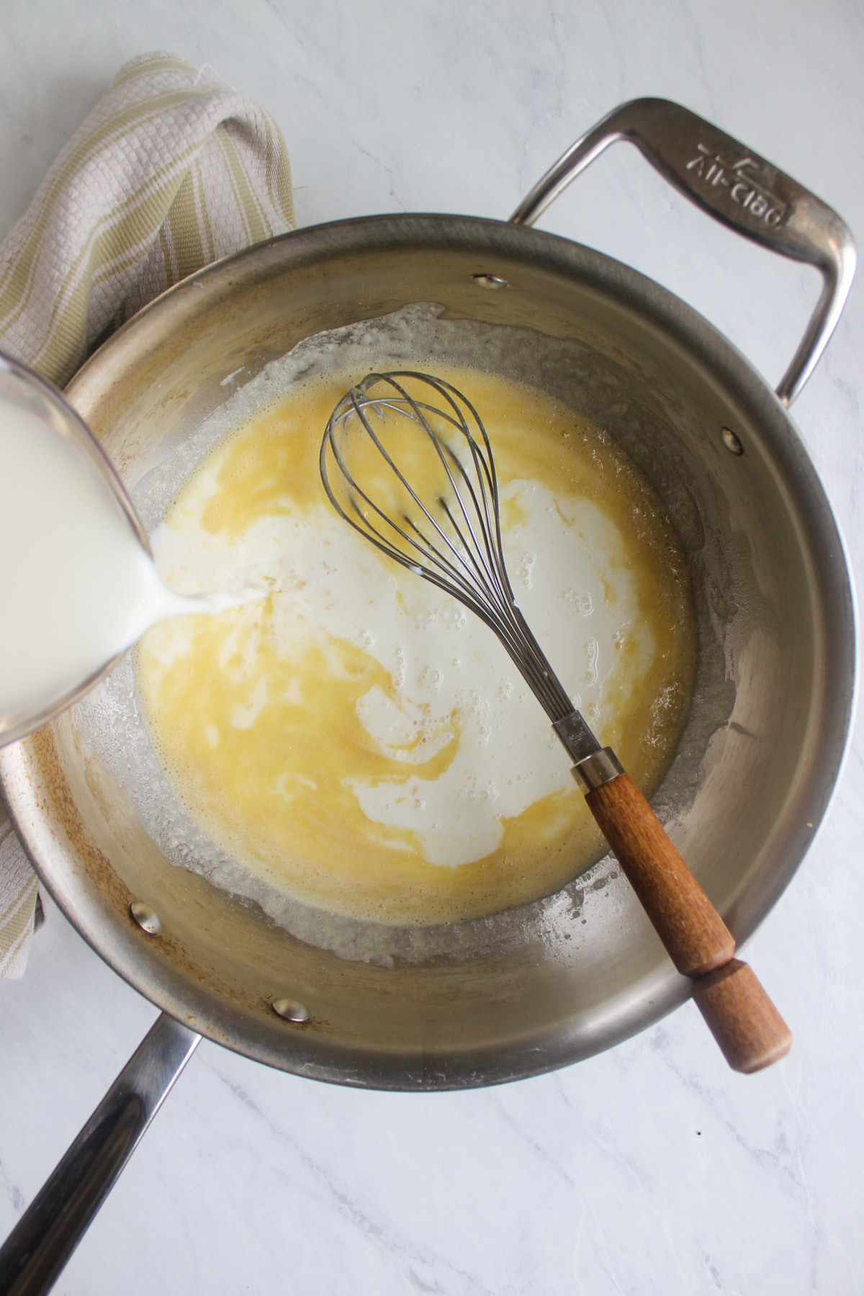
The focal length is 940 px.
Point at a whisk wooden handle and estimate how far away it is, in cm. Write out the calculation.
Location: (690, 929)
Opposite edges: (604, 784), (770, 1064)
Apparent size = √((770 - 604)² + (1064 - 784)²) = 326 px
Real size ≈ 9.4 cm
Distance = focal length × real size / apparent size = 940 × 9.4 / 326 = 27.1 cm
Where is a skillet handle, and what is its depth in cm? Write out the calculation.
Location: (723, 200)
Opposite edges: (599, 122), (850, 285)
Apparent size = √((850 - 599)² + (285 - 122)²) = 299 px
Real size ≈ 8.8 cm
Distance = focal length × real size / apparent size = 940 × 8.8 / 299 = 27.7 cm
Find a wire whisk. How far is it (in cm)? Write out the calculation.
Location: (460, 552)
Opposite edges: (361, 381), (771, 1060)
Apparent size = √((771 - 361)² + (1060 - 381)²) = 793 px
Real size ≈ 30.8 cm
Distance = focal length × real size / apparent size = 940 × 30.8 / 793 = 36.5 cm
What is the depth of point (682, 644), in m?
0.370
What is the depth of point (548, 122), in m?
0.361
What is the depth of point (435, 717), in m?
0.371
